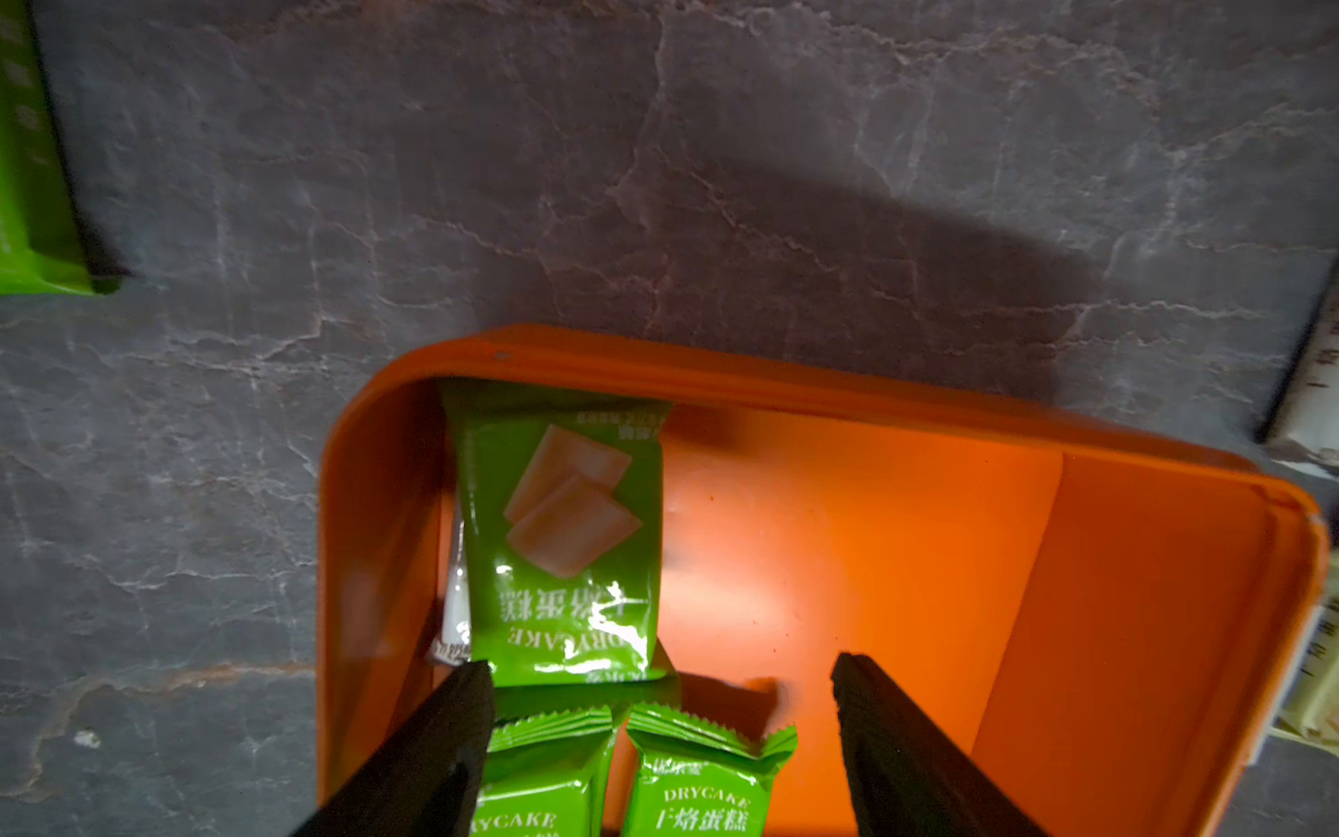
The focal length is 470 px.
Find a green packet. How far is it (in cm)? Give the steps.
Position in the image: (704, 771)
Edges: (638, 770), (774, 777)
Span in the image = sqrt((774 - 638)^2 + (777 - 770)^2) = 136 px
Actual span ≈ 4.2 cm
Depth = focal length * actual span / span in the image = 470 * 4.2 / 136 = 14.5 cm
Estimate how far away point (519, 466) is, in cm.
10.0
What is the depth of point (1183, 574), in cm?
11.0
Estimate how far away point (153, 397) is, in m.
0.122
